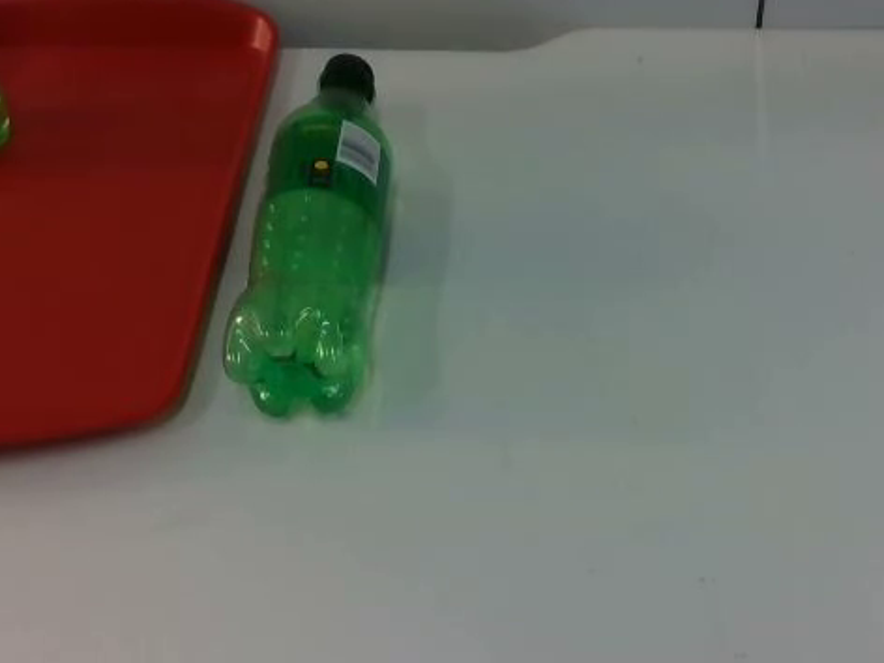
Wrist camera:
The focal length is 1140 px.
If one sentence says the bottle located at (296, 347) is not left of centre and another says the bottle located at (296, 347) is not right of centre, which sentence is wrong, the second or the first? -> the first
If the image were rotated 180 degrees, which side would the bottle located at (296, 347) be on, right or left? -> right
